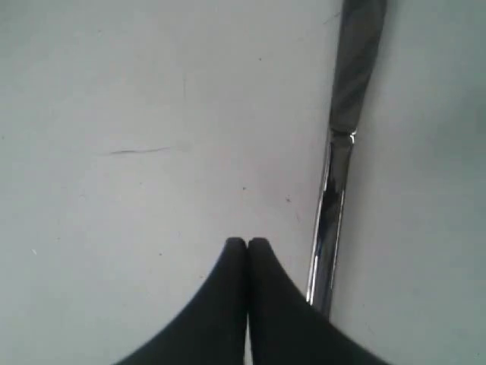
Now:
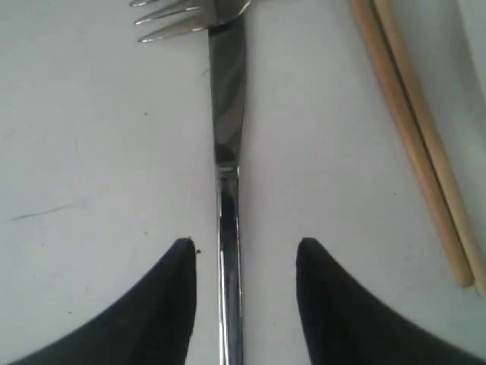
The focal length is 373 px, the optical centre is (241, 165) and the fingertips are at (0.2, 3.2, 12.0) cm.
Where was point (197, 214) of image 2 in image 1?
[300, 179]
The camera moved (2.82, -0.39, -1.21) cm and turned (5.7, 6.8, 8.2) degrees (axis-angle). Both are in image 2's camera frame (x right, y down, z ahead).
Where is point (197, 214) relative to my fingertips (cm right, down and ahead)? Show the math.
Same point in image 1: (300, 179)
Lens distortion: small
With the camera's turn undone = (300, 179) rotated by (-5.7, -6.8, -8.2) degrees = (260, 211)
Parallax in x = 260 - 197 = 63 px
Pixels from centre = 260 - 241 = 19 px
Depth = (focal length · move right - pixels from centre · move ahead) / parallax = (373 · 2.82 - 19 · (-1.21)) / 63 = (1051.86 - (-22.99)) / 63 = 1074.85 / 63 = 17.1 cm
Right of the camera = (x - centre x) · depth / focal length = (197 - 241) · 17.1 / 373 = -2.0 cm
Down from the camera = (y - centre y) · depth / focal length = (214 - 165) · 17.1 / 373 = 2.2 cm
From the fingertips = (right, down, depth) - fingertips = (-2.0, 2.2, 17.1) - (0.2, 3.2, 12.0) = (-2.2, -1.0, 5.1) cm
Between the fingers? no
